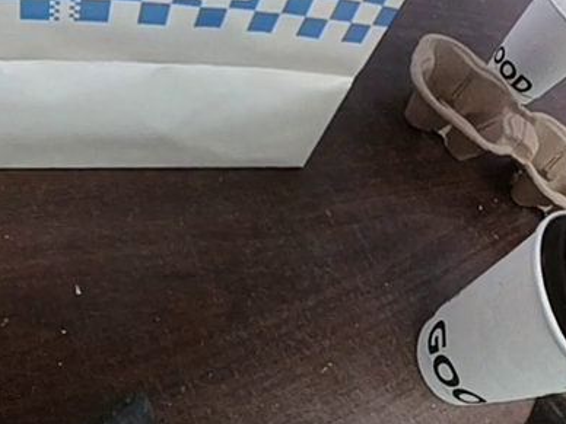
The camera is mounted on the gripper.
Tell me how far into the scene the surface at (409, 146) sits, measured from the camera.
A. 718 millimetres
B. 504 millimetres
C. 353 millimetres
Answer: C
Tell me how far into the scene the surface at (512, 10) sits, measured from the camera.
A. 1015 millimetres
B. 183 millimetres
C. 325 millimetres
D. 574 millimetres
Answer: D
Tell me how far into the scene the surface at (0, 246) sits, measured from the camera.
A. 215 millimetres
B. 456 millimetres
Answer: A
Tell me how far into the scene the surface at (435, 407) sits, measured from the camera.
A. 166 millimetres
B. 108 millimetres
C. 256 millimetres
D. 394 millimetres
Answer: C
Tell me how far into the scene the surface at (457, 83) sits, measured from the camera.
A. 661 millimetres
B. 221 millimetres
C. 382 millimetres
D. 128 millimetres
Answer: C
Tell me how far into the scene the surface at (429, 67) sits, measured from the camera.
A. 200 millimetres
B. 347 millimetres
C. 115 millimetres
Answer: B
